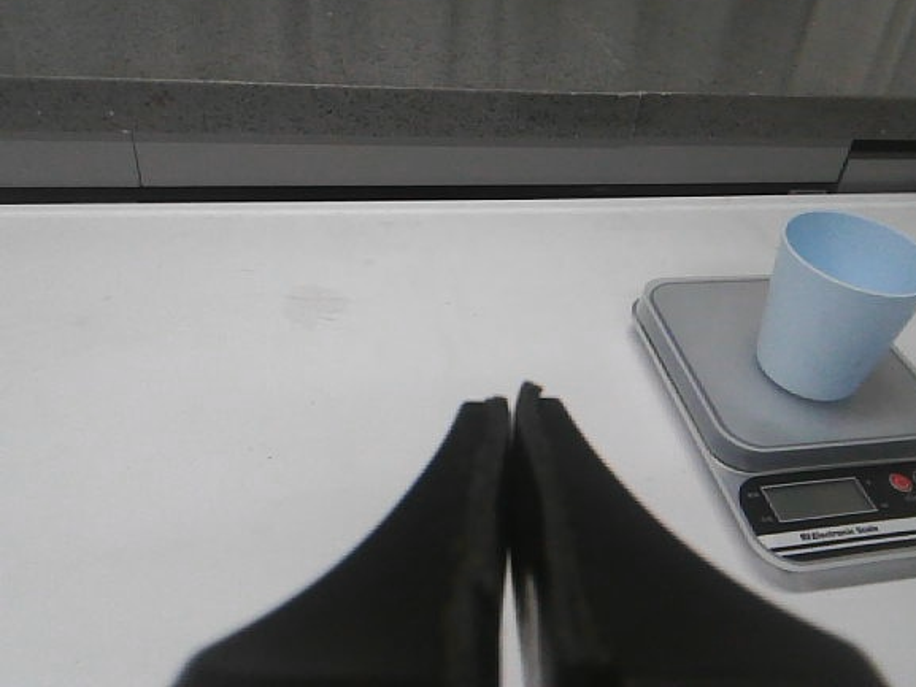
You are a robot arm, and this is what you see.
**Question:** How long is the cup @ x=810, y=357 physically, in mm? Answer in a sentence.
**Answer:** The overall length of the cup @ x=810, y=357 works out to 102 mm.

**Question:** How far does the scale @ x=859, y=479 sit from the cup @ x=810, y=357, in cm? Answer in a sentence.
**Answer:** The distance of the cup @ x=810, y=357 from the scale @ x=859, y=479 is about 6.7 cm.

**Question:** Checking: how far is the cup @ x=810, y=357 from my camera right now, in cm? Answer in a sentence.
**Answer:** The cup @ x=810, y=357 is at a depth of 40.7 cm.

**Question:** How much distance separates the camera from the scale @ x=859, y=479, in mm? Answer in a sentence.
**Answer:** Relative to the camera, the scale @ x=859, y=479 sits at a depth of 405 mm.

